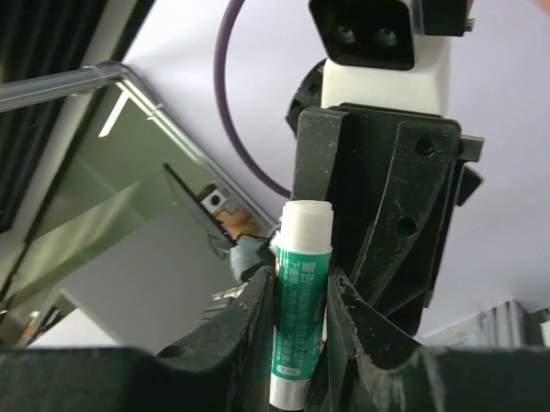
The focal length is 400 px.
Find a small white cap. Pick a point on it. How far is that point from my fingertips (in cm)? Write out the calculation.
Where the fingertips would meet: pixel (300, 273), depth ≈ 14.9 cm
Small white cap: pixel (308, 215), depth ≈ 13.3 cm
Forward = object depth − fingertip depth = 13.3 − 14.9 = -1.6 cm
Right of the fingertips ≈ 0.3 cm
Down from the fingertips ≈ -2.1 cm
Distance = √(forward² + right² + down²) = √((-1.6)² + 0.3² + (-2.1)²) = 2.7 cm
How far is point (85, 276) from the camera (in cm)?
218.1
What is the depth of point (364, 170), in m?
0.18
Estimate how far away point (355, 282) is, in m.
0.16
